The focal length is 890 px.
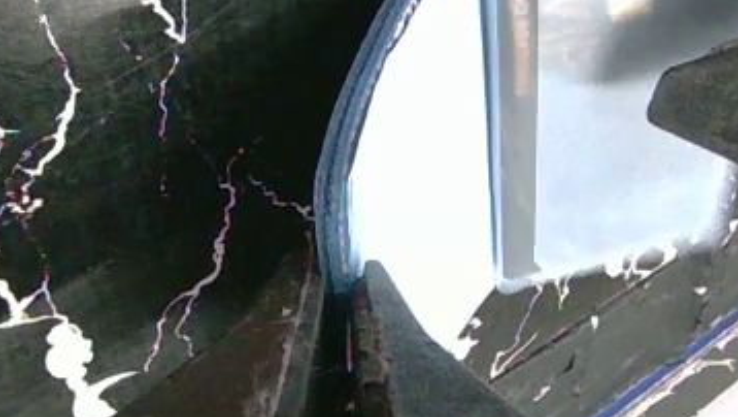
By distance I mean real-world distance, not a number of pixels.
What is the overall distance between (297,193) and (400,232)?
2.2cm

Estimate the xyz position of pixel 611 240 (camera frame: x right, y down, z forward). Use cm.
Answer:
(6.0, 0.8, 22.5)

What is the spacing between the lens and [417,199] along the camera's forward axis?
17.8cm

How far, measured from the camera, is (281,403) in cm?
8.6

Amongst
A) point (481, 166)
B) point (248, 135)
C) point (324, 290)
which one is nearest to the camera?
point (324, 290)

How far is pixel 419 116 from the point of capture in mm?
167

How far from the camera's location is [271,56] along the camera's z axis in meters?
0.152

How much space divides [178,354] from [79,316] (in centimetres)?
2.7

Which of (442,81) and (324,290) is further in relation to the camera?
(442,81)

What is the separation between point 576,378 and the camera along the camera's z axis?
12.28 inches

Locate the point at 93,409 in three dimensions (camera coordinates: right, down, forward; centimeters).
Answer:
(-5.3, 3.8, 17.1)

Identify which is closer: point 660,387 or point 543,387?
point 543,387

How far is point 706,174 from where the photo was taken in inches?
8.81

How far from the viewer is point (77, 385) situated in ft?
0.540

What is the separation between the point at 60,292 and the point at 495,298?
12.7 centimetres

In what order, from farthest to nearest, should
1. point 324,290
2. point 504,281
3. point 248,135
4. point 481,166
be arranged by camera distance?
point 504,281
point 481,166
point 248,135
point 324,290

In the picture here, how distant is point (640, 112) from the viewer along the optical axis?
0.203 meters

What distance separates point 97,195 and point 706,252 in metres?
0.246

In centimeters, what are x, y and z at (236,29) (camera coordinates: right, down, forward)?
(-2.2, -2.9, 14.5)

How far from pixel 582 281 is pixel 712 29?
9.6 centimetres

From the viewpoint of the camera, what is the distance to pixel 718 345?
1.249 ft

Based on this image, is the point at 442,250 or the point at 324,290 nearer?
the point at 324,290
